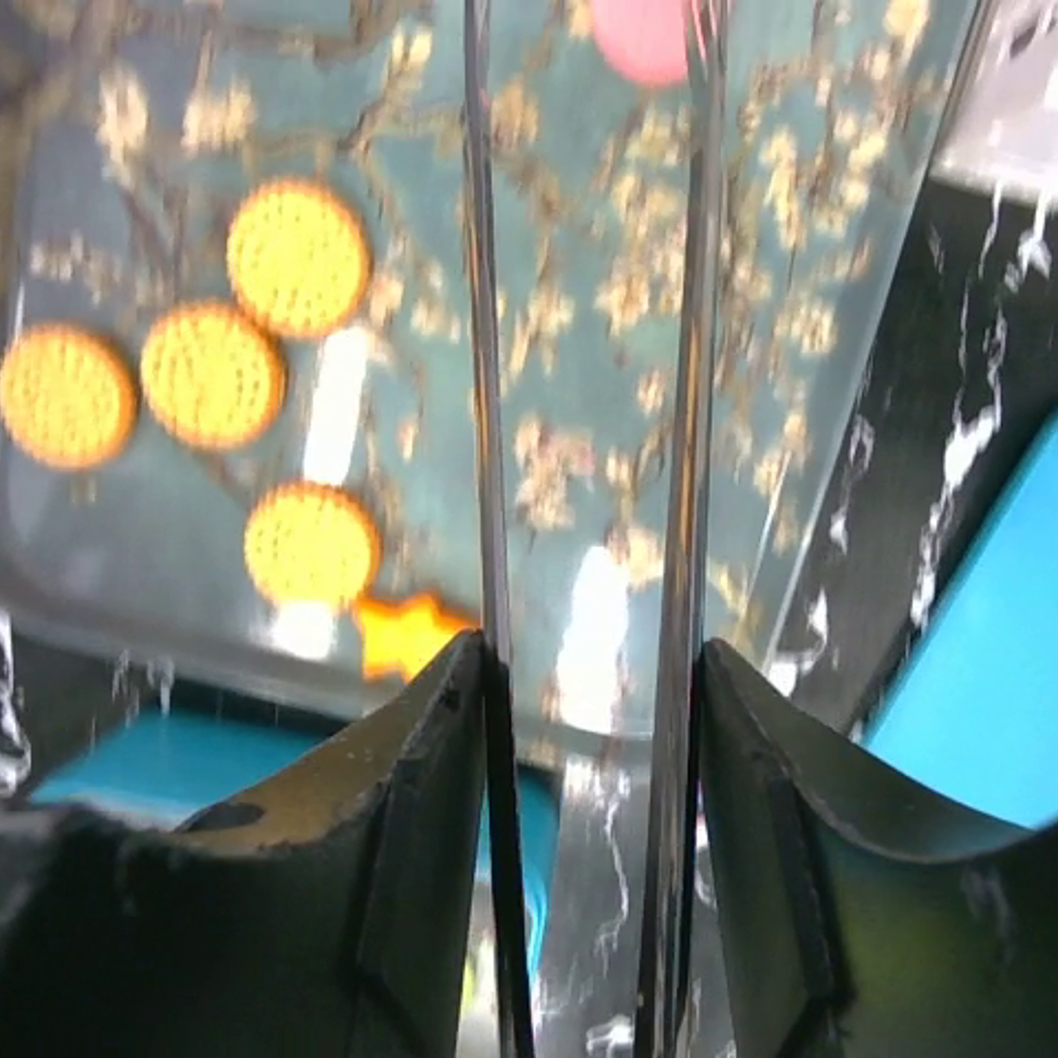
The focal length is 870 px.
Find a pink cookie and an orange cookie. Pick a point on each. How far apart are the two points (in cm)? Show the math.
Pink cookie: at (627, 42), depth ≈ 27.7 cm
Orange cookie: at (298, 254), depth ≈ 28.3 cm
Offset in the image plane ≈ 12.7 cm
Depth offset = 28.3 - 27.7 = 0.6 cm
Straight-line distance = √(offset in the image plane² + depth offset²) = √(12.7² + 0.6²) = 12.7 cm
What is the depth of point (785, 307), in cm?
29.5
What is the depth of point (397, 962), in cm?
8.0
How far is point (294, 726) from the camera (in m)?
0.342
